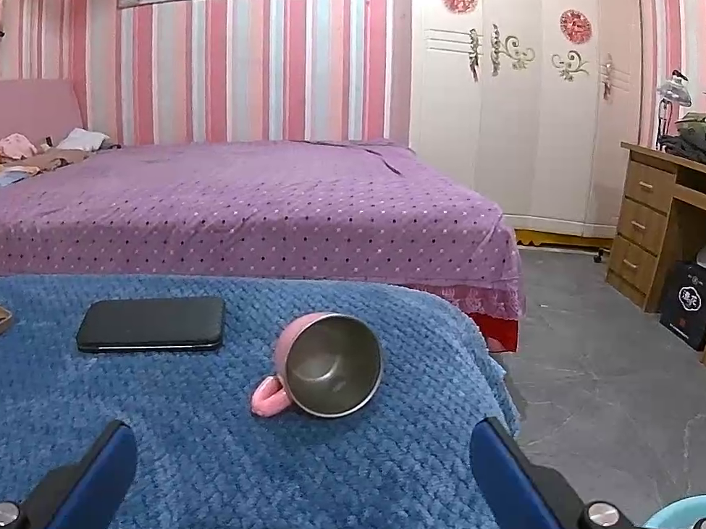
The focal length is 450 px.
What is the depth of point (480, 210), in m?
1.05
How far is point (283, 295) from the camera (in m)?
0.50
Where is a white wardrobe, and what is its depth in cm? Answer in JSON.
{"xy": [526, 86], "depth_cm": 205.9}
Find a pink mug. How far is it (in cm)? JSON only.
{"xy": [329, 357], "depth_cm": 35.5}
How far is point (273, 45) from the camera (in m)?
2.58
